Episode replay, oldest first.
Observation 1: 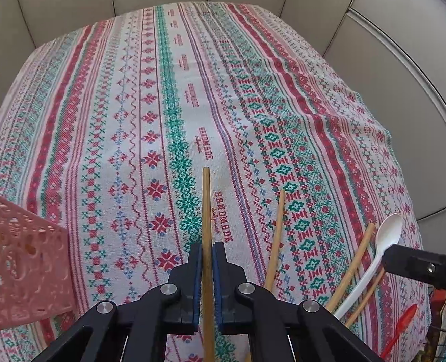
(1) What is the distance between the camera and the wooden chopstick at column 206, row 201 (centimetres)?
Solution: 14.2 centimeters.
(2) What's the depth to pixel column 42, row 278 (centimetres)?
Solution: 8.2 centimeters.
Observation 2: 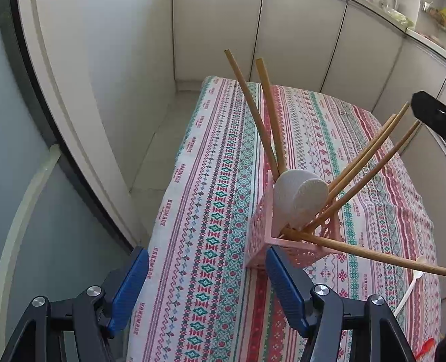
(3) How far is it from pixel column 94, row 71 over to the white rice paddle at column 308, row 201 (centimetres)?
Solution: 47.7 centimeters.
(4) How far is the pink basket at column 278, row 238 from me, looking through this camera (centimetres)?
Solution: 16.2 centimeters.
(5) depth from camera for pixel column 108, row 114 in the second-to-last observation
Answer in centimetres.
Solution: 19.3 centimeters.
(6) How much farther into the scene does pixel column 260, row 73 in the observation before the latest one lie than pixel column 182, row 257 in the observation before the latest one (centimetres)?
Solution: 11.0 centimeters.
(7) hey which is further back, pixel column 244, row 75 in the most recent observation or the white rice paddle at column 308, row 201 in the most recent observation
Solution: Pixel column 244, row 75 in the most recent observation.
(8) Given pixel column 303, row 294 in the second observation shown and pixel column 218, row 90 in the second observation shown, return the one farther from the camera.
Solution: Pixel column 218, row 90 in the second observation shown.
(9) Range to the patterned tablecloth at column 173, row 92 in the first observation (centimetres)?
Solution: 21.7 centimeters.
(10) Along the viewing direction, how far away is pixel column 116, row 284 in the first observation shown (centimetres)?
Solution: 12.7 centimeters.
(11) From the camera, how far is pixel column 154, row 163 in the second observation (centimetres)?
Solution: 75.0 centimeters.
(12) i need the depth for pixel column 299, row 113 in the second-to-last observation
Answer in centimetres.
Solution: 23.3 centimeters.
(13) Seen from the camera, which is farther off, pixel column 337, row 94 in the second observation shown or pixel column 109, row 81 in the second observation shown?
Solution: Pixel column 337, row 94 in the second observation shown.
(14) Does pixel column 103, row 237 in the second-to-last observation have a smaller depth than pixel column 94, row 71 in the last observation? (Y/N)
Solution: Y.
